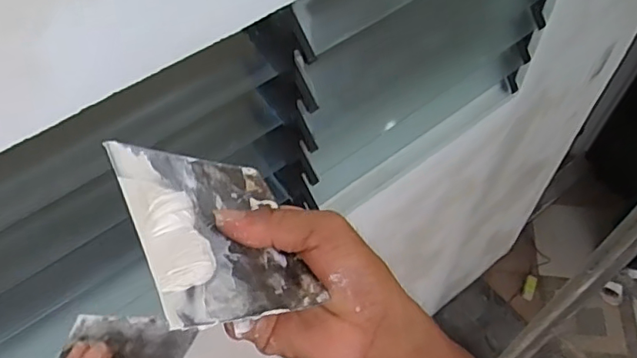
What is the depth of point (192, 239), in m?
0.290
